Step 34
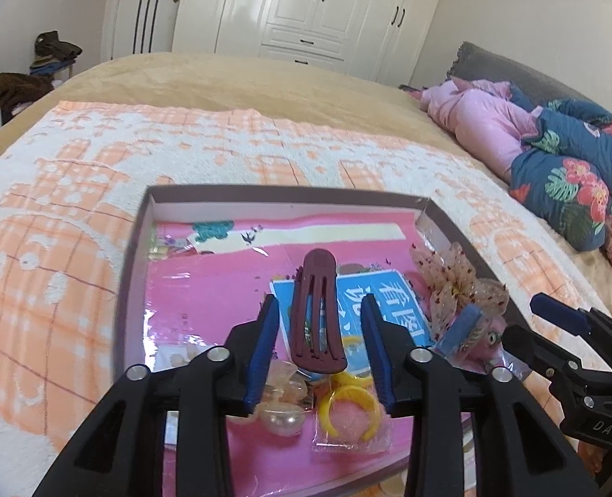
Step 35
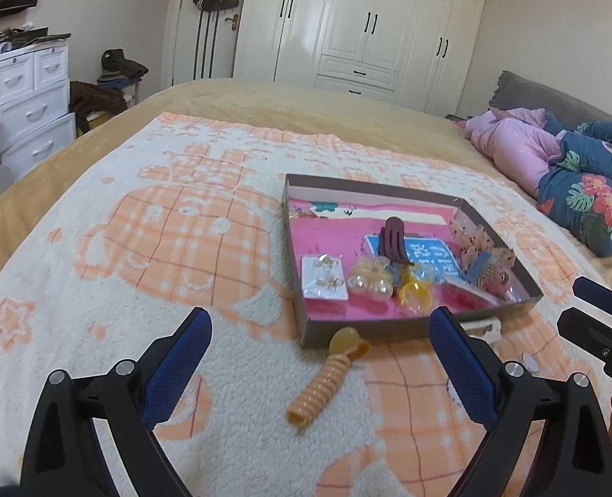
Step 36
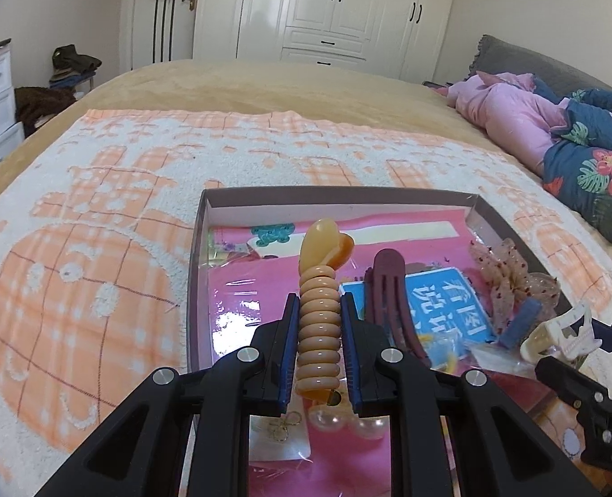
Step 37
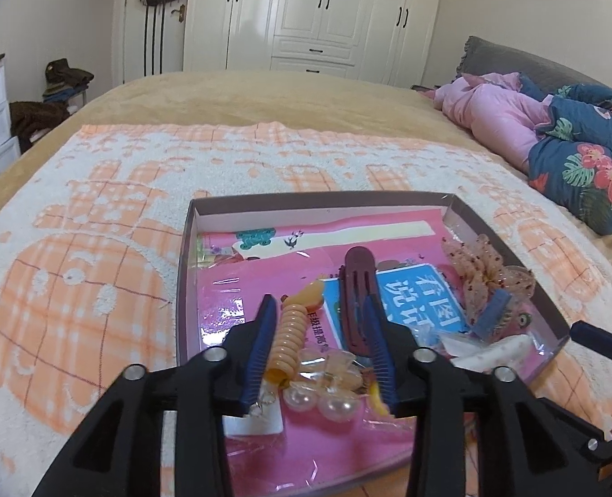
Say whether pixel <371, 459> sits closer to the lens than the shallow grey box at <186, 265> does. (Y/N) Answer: Y
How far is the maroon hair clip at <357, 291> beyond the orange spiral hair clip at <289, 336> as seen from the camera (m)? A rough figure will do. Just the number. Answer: 0.05
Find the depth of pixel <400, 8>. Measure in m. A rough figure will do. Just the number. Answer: 1.77
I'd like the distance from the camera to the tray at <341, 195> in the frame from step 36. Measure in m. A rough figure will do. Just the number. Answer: 0.24
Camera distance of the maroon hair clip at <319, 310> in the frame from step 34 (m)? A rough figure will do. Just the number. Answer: 0.18
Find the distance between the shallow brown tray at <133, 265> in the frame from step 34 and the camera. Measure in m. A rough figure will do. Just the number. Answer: 0.15
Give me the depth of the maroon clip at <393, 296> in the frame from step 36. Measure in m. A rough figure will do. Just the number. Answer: 0.18
